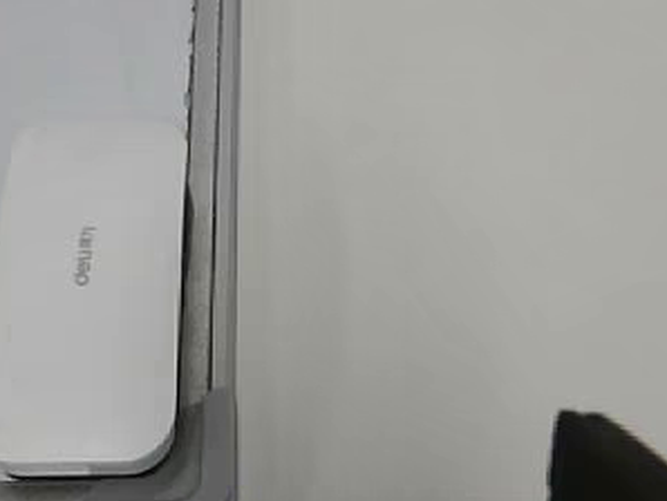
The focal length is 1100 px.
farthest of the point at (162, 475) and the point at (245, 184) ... point at (245, 184)
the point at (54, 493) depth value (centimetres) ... 32
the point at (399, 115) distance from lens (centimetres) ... 43
